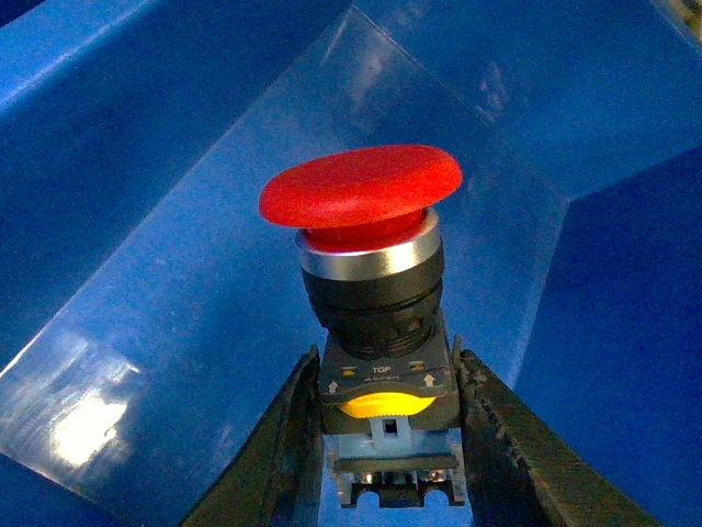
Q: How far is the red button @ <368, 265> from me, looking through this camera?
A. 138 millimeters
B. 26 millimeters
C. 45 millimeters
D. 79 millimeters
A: D.
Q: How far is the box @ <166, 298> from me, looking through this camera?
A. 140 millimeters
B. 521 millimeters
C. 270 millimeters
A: C.
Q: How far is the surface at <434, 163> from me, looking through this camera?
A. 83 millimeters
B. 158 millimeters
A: A.
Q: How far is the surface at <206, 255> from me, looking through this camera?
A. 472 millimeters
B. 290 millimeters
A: B.
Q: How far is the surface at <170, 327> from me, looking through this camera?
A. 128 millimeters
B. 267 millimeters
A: B.
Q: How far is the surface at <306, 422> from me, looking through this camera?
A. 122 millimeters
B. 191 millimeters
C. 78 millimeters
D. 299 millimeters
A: C.
